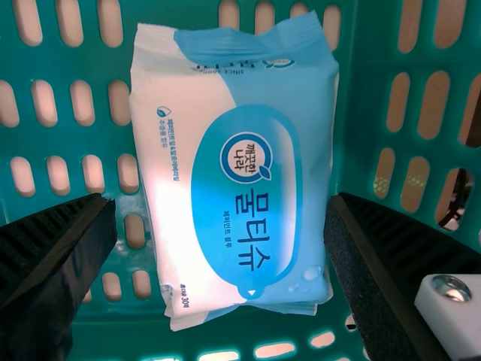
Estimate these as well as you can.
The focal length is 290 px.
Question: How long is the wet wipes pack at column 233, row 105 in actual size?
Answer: 12.5 cm.

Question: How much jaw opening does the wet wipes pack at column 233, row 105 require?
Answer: 8.0 cm.

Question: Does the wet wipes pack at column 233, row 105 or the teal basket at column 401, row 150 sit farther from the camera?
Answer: The teal basket.

